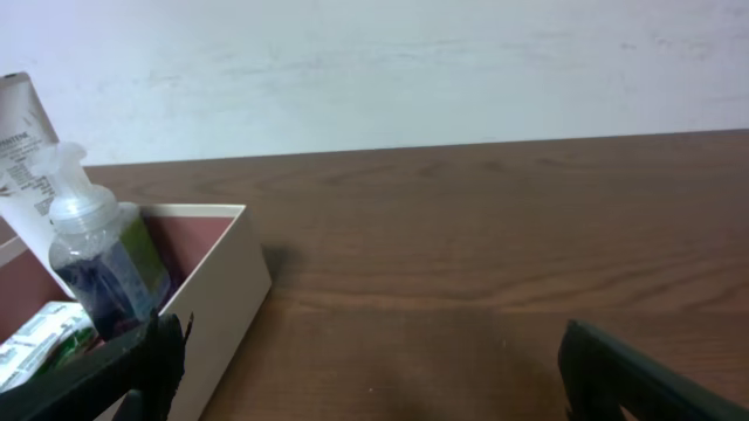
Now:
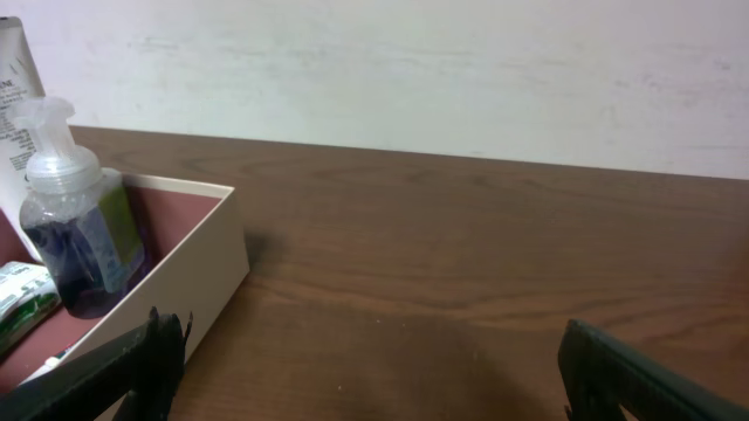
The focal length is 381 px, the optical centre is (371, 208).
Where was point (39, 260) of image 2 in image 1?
[73, 297]
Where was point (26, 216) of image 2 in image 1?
[55, 258]
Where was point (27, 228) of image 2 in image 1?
[57, 269]
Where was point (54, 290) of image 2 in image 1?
[90, 325]
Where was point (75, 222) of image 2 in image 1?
[100, 258]
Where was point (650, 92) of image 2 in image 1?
[659, 51]
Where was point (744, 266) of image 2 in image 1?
out of view
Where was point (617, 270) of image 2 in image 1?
[644, 239]
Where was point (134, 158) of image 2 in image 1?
[152, 189]
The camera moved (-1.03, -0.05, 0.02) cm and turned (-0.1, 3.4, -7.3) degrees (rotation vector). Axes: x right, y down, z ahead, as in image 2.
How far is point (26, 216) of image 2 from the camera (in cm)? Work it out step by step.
In image 1: (55, 258)
Lens distortion: small
Corrected for the turn = (55, 258) rotated by (0.1, -3.4, 7.3) degrees = (11, 216)
Shift in x = 11 - 26 = -15 px
Pixels from centre = 11 - 371 = -360 px
Depth = (focal length * move right - pixels from centre * move ahead) / shift = (381 * (-1.03) - (-360) * 0.02) / (-15) = (-392.43 - (-7.2)) / (-15) = -385.23 / (-15) = 25.7 cm
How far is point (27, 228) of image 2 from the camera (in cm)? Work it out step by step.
In image 1: (57, 269)
Lens distortion: small
Corrected for the turn = (57, 269) rotated by (0.1, -3.4, 7.3) degrees = (12, 228)
Shift in x = 12 - 27 = -15 px
Pixels from centre = 12 - 371 = -359 px
Depth = (focal length * move right - pixels from centre * move ahead) / shift = (381 * (-1.03) - (-359) * 0.02) / (-15) = (-392.43 - (-7.18)) / (-15) = -385.25 / (-15) = 25.7 cm
